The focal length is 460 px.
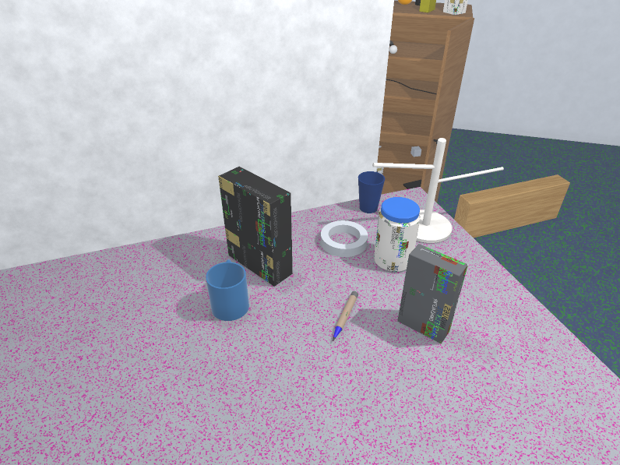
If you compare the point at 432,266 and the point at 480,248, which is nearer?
the point at 432,266

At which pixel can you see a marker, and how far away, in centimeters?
[345, 314], 91.7 centimeters

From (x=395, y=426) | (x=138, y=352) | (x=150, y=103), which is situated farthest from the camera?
(x=150, y=103)

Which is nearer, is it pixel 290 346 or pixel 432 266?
pixel 432 266

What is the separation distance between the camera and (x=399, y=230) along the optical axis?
37.95 inches

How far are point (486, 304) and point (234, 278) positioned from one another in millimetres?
523

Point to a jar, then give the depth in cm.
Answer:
(396, 233), 96.8 cm

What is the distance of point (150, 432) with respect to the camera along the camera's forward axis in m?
0.73

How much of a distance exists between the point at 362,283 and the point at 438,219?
12.02 inches

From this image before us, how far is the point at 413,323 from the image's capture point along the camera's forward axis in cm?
89.6

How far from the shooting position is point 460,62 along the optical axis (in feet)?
6.99

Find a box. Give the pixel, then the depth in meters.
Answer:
(431, 292), 0.829 meters

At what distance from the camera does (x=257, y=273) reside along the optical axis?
1025 mm

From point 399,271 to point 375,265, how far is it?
5.5 centimetres

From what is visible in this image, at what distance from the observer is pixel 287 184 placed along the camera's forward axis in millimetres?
1514

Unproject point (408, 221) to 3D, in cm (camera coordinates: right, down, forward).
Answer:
(20.2, -2.2, 95.5)

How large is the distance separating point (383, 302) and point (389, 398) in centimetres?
22.4

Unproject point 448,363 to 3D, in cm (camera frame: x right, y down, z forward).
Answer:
(25.1, 23.7, 84.3)

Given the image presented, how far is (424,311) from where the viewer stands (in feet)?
2.83

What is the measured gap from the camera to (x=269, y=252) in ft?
3.11
